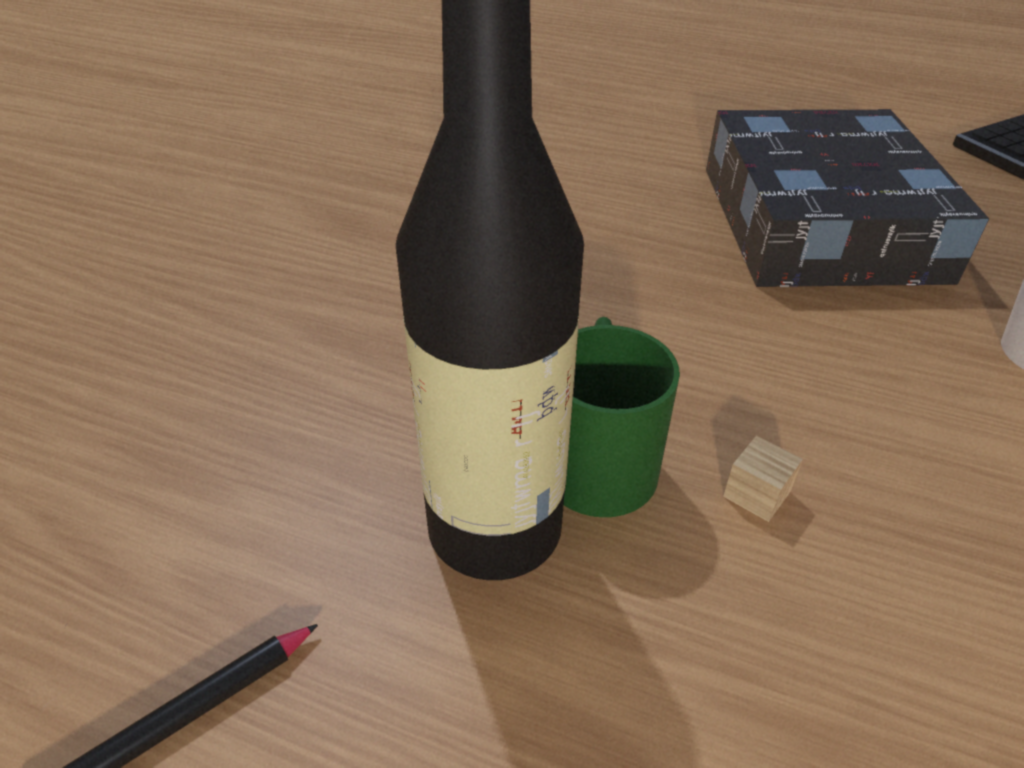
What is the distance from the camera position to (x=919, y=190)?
0.599 m

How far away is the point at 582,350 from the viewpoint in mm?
444

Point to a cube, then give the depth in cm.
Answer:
[762,478], 42.8 cm

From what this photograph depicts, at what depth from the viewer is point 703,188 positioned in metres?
0.722

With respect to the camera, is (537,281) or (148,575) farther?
(148,575)

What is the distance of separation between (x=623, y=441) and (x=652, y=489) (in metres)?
0.061

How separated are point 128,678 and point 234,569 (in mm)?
70

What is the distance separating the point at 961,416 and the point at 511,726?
0.354 meters

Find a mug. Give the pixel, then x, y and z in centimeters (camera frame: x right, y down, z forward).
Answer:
[618, 438], at (5.5, 2.8, 39.9)

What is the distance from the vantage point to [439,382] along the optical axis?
0.324 metres

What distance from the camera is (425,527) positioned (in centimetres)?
43.8

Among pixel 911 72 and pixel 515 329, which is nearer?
pixel 515 329

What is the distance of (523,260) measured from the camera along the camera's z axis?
285 mm

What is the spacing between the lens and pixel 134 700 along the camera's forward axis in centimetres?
36.5

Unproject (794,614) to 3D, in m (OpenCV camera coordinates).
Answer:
(0.145, 0.118, 0.399)

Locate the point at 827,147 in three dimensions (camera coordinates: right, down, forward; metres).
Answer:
(0.264, -0.198, 0.652)

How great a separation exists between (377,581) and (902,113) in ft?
2.521

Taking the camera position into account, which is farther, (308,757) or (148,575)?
(148,575)

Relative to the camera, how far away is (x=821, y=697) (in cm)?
36.7
